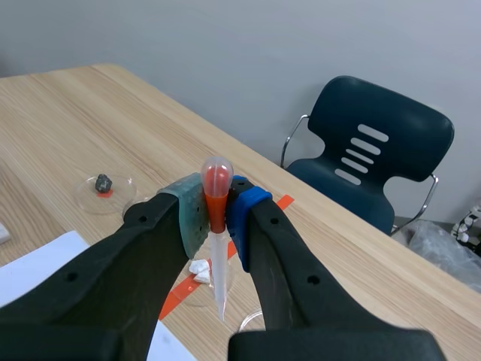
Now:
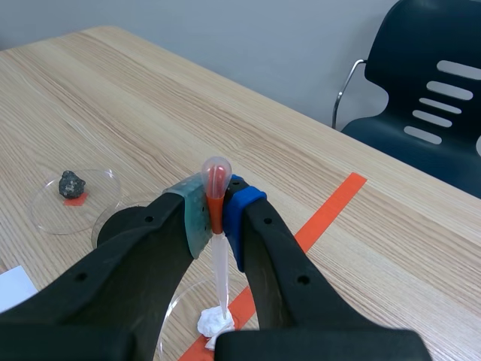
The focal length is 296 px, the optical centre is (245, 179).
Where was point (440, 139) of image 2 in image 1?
[359, 181]
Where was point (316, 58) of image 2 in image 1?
[273, 108]
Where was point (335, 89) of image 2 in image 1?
[285, 134]
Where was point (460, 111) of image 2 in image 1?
[373, 162]
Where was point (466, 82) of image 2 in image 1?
[376, 142]
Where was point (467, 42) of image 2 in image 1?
[376, 115]
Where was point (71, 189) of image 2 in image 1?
[104, 186]
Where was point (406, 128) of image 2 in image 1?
[336, 171]
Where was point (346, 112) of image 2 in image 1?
[292, 153]
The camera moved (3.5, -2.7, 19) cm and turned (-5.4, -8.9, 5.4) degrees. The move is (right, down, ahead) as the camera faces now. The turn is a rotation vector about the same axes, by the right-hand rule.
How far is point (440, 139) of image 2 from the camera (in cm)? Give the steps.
Match in image 1: (359, 181)
Lens distortion: small
With the camera's turn undone = (359, 181) rotated by (5.4, 8.9, -5.4) degrees = (415, 138)
Disparity in x = 415 - 440 = -25 px
Pixels from centre = 415 - 245 = 170 px
Depth = (focal length × move right - pixels from centre × move ahead) / disparity = (296 × 3.5 - 170 × 19) / (-25) = (1036 - 3230) / (-25) = -2194 / (-25) = 87.8 cm
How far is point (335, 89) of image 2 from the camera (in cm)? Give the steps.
Match in image 1: (285, 134)
Lens distortion: small
With the camera's turn undone = (285, 134) rotated by (5.4, 8.9, -5.4) degrees = (328, 97)
Disparity in y = 97 - 89 = 8 px, too small to triangulate
Estimated depth ≈ 95.1 cm
